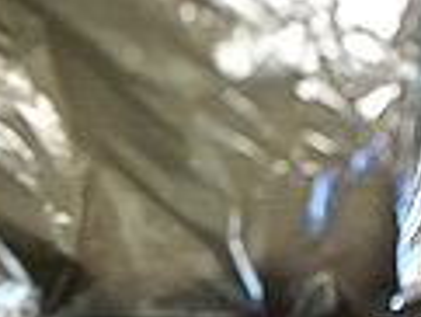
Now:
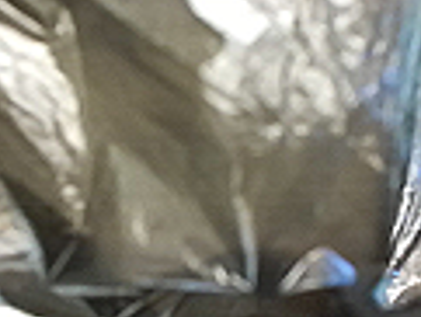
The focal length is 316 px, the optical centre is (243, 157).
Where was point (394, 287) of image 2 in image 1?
out of view
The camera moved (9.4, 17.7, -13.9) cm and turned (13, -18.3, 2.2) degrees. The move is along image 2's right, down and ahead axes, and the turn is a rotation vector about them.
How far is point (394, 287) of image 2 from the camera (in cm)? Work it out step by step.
In image 1: out of view, so can't triangulate
Estimated depth ≈ 12.6 cm
